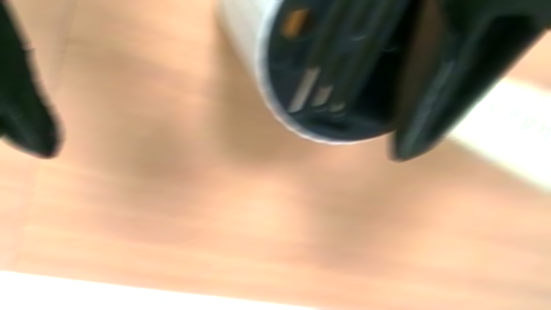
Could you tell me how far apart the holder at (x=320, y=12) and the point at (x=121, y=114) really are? Looks like 30.9 centimetres.
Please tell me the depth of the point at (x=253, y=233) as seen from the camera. Depth: 67.0 centimetres.
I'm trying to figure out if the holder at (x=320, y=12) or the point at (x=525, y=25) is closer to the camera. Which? Looks like the point at (x=525, y=25).
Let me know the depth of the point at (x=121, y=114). About 50.3 centimetres from the camera.
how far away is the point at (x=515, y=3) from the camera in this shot Around 7.2 centimetres.
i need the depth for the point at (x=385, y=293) Looks like 84.0 centimetres.
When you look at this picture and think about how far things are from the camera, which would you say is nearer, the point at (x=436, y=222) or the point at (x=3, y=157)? Closer: the point at (x=3, y=157)
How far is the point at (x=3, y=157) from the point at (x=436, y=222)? My estimate is 64.4 centimetres.
